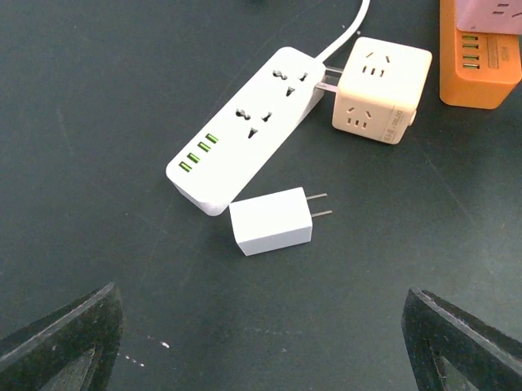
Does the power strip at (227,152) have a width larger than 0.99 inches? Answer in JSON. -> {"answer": true}
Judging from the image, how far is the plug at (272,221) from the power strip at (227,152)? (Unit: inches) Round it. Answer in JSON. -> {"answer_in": 3}
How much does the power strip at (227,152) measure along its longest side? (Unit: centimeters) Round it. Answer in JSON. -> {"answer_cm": 16}
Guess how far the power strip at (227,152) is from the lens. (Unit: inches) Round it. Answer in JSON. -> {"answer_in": 10}
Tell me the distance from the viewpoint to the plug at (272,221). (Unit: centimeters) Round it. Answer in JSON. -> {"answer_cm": 21}
